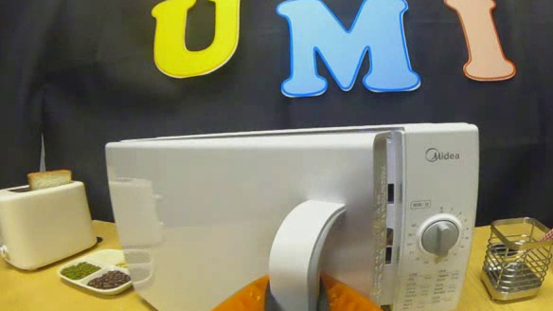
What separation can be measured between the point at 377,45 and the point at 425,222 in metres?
0.586

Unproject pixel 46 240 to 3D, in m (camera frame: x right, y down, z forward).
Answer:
(-0.429, 0.178, 0.438)

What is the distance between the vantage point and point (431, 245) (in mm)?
255

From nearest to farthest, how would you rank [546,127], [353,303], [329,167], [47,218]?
[353,303] < [329,167] < [47,218] < [546,127]

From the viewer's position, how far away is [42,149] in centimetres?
84.1

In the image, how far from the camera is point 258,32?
0.741m

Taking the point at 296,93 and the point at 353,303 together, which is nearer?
the point at 353,303

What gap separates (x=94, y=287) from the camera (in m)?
0.362

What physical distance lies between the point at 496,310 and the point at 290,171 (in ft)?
1.101

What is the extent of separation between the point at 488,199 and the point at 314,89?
534mm

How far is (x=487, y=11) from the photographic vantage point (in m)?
0.624

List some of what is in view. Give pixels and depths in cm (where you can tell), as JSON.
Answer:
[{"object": "microwave", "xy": [430, 219], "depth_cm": 25.3}, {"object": "door", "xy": [240, 229]}]

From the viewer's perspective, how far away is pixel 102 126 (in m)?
0.819

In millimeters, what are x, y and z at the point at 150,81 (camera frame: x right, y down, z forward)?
(-357, -237, 797)

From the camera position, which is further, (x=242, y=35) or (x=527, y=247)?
(x=242, y=35)

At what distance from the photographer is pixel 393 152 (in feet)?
0.845

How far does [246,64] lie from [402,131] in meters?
0.578

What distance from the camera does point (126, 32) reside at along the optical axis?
819 millimetres
